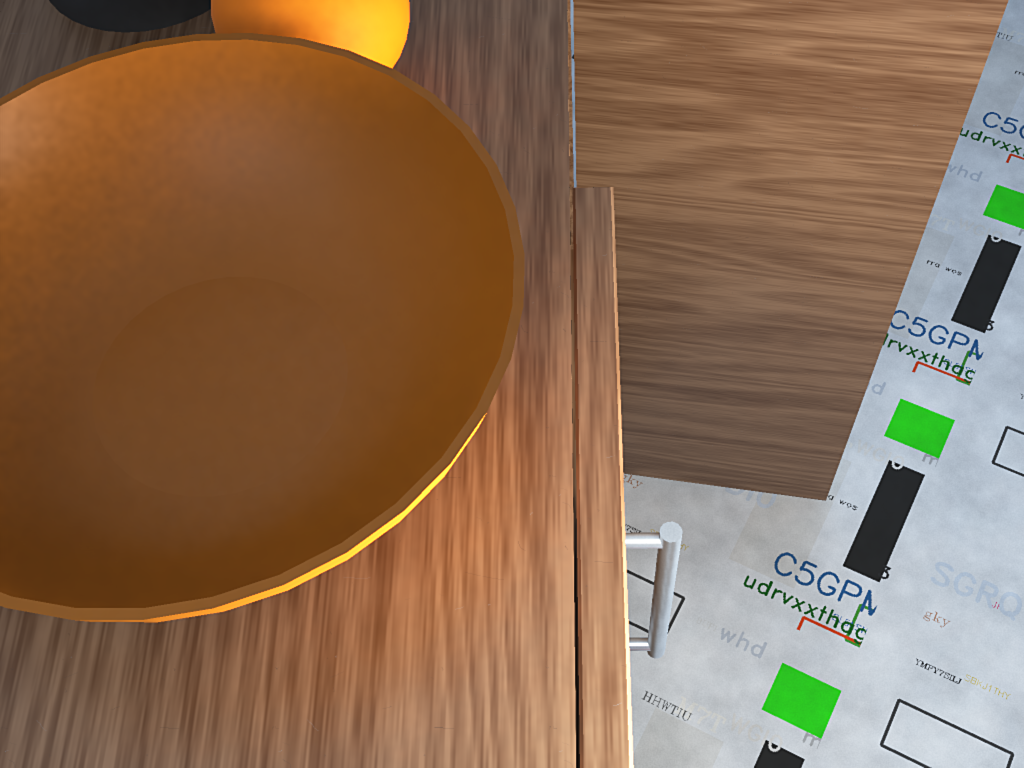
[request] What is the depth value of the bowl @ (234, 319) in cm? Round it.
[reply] 41 cm
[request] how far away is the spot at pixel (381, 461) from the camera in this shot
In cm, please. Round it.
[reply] 37 cm
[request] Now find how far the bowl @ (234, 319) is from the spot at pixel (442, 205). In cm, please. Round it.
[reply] 8 cm
